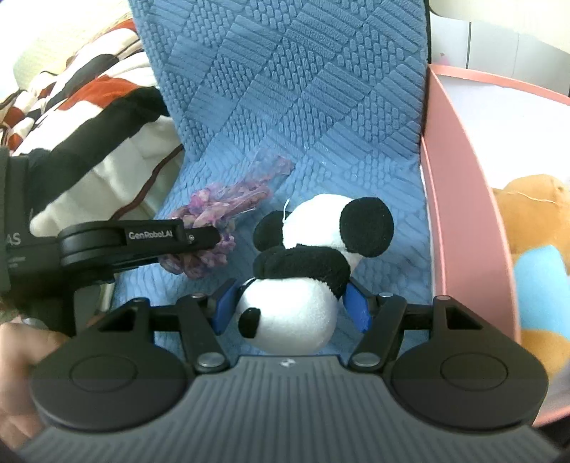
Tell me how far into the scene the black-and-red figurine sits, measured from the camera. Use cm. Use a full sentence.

No black-and-red figurine in view, so I can't say.

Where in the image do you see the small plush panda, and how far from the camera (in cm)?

(303, 281), 11.3 cm

